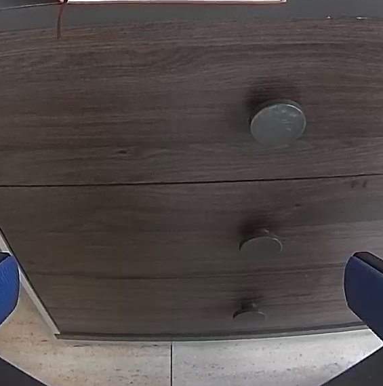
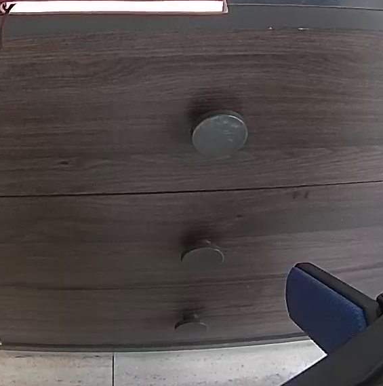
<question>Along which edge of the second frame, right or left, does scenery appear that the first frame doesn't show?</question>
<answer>Right.</answer>
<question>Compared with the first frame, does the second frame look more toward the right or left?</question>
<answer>Right.</answer>
